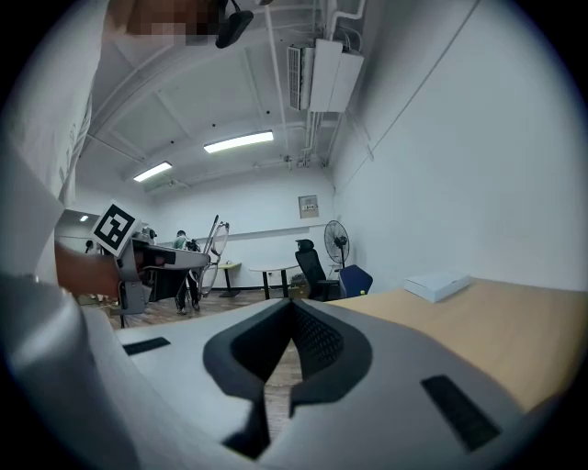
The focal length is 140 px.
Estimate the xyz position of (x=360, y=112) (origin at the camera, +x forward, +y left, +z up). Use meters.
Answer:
(1.466, -0.925, 1.652)

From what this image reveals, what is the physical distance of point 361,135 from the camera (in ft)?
5.099

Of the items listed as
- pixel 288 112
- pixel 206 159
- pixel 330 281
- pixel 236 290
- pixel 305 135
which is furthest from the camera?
pixel 236 290

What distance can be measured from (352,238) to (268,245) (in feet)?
6.146

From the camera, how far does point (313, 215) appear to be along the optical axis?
3.260 m

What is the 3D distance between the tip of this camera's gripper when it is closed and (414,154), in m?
1.427

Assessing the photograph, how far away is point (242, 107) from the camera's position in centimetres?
174.7

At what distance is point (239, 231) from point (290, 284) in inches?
68.99

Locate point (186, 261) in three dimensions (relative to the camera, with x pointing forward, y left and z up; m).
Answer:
(0.174, 0.161, -0.045)

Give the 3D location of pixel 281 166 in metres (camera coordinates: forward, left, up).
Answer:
(3.368, 0.321, 1.659)

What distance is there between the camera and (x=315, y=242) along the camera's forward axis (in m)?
3.221

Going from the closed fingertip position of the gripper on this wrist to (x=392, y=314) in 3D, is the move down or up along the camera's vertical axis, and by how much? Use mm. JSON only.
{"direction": "down", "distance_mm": 298}

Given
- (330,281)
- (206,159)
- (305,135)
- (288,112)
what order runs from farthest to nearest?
(206,159) → (305,135) → (288,112) → (330,281)

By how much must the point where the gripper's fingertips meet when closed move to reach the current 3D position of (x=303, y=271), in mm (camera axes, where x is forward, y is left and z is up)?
(1476, -119, -419)

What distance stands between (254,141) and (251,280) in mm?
2961

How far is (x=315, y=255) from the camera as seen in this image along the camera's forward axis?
1925 millimetres

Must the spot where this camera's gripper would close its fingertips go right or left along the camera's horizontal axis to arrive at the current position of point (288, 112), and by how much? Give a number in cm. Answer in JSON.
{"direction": "left", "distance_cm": 9.7}

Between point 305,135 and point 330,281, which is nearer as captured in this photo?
point 330,281

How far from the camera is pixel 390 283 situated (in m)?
1.406

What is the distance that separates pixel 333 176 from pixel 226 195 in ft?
9.003

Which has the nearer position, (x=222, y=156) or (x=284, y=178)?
(x=222, y=156)

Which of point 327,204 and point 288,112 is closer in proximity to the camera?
point 288,112

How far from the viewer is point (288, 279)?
124.88 inches

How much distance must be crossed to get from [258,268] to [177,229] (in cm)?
309.0

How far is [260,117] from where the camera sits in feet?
6.497

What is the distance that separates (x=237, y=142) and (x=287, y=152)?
109.5 cm

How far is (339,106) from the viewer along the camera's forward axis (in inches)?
57.33
